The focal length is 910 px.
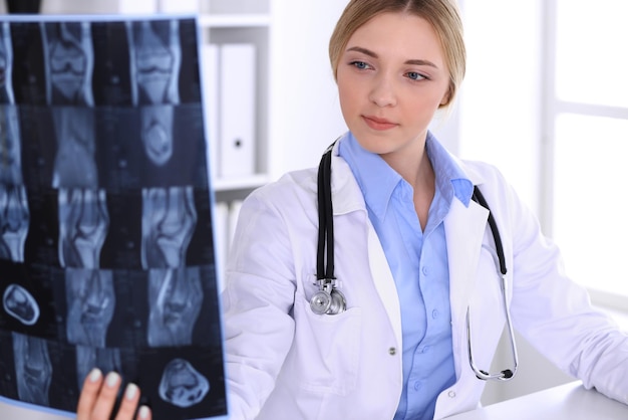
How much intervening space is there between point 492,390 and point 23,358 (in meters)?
1.74

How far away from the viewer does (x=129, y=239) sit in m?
0.82

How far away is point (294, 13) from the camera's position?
250cm

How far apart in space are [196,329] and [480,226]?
729 mm

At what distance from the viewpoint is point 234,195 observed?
2.38 m

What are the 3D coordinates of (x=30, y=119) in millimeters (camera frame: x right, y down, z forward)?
(-251, -80, 804)

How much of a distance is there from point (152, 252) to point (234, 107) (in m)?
1.39

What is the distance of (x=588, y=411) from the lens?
128 centimetres

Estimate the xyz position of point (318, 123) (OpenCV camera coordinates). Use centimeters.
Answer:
(1, -25, 258)

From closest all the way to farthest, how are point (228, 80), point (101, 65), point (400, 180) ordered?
point (101, 65) < point (400, 180) < point (228, 80)

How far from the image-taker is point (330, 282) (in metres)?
1.31

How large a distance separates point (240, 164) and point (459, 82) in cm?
88

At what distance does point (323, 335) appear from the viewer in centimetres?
133

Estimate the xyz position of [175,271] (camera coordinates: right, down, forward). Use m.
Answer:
(-0.13, 0.06, 0.82)

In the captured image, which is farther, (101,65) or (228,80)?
(228,80)

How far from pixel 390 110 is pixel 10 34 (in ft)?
2.16

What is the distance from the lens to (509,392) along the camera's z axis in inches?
93.9

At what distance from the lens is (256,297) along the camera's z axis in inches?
49.5

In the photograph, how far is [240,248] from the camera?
4.35ft

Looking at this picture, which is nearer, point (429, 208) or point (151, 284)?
point (151, 284)

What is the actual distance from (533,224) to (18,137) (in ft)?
3.26

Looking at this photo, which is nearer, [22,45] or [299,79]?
[22,45]

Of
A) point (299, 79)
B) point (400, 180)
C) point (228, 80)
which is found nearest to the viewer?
point (400, 180)
